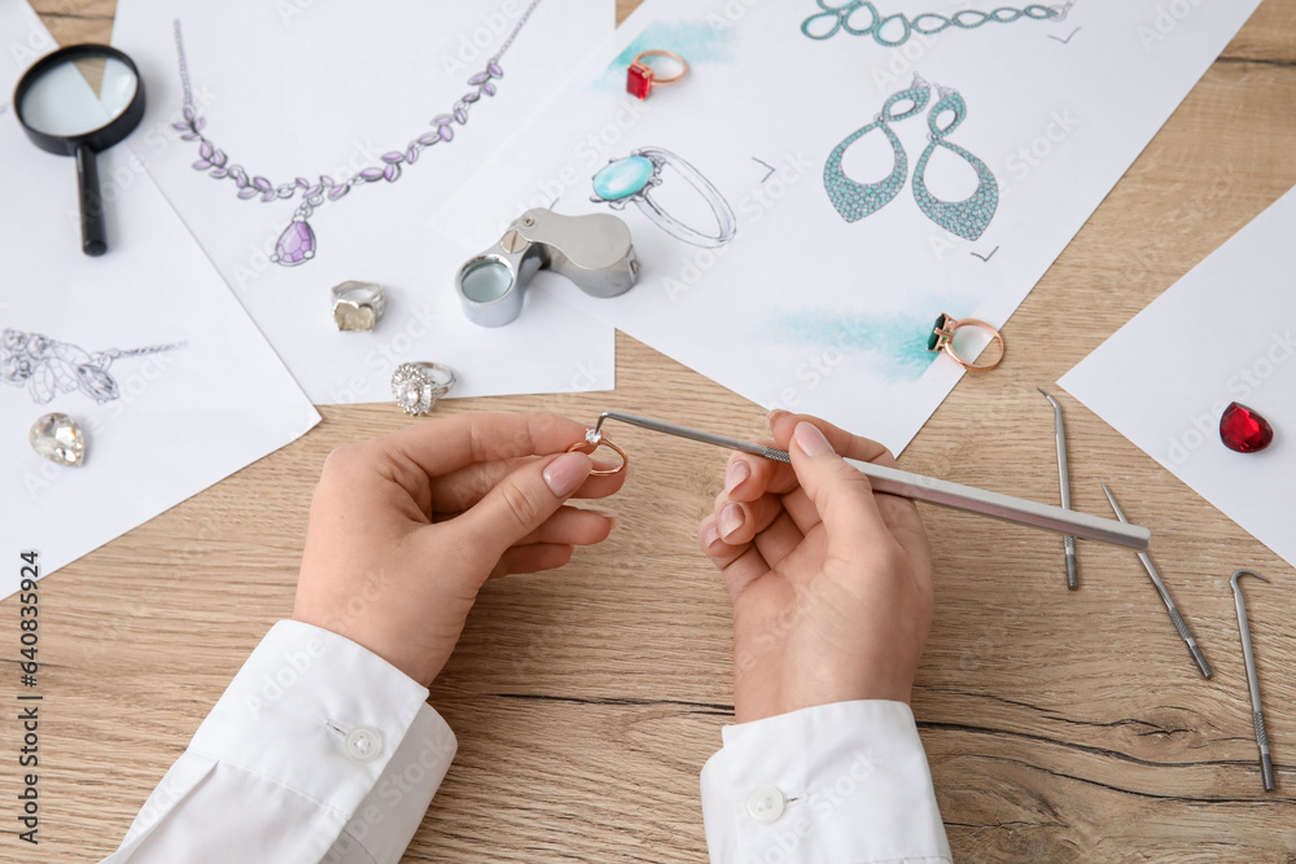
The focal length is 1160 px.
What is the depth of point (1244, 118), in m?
0.499
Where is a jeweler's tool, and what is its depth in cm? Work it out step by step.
Pixel: (928, 488)
Endpoints: (601, 415), (1150, 539)
Apparent size = √((1150 - 601)² + (539 - 415)²) = 563 px
Actual size ≈ 19.0 cm
Distance from the camera = focal length · actual size / apparent size = 1160 · 19.0 / 563 = 39.1 cm
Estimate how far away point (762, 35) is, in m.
0.523
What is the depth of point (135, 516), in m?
0.448
